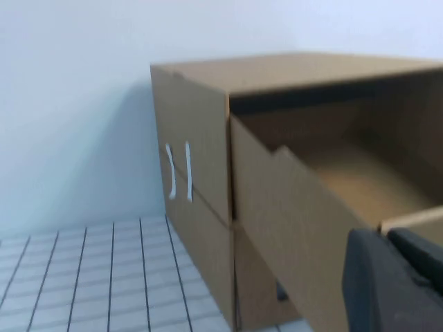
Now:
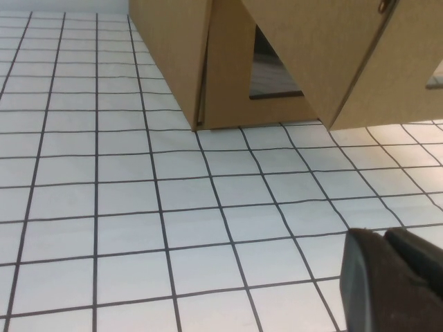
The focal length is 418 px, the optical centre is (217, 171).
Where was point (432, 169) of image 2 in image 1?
out of view
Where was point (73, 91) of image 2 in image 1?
[128, 309]
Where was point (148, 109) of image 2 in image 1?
[192, 318]
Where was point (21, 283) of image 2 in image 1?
out of view
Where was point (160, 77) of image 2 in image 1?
[199, 277]
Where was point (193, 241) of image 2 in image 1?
out of view
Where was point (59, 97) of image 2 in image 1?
[116, 318]
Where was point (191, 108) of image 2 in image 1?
[229, 318]
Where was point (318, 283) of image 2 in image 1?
out of view
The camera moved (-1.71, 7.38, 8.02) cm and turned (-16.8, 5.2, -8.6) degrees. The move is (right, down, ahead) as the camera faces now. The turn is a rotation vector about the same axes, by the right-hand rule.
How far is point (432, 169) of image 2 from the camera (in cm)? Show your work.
In image 1: out of view, so can't triangulate
Depth ≈ 39.1 cm
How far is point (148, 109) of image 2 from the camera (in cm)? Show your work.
In image 1: (192, 318)
Lens distortion: small
Without the rotation = (192, 318) rotated by (16.8, -5.2, 8.6) degrees = (144, 183)
Shift in y = 183 - 109 = 74 px
Pixels from centre = 183 - 171 = 12 px
Depth = (focal length · move down - pixels from centre · move ahead) / shift = (418 · 7.38 - 12 · 8.02) / 74 = (3084.84 - 96.24) / 74 = 2988.6 / 74 = 40.4 cm
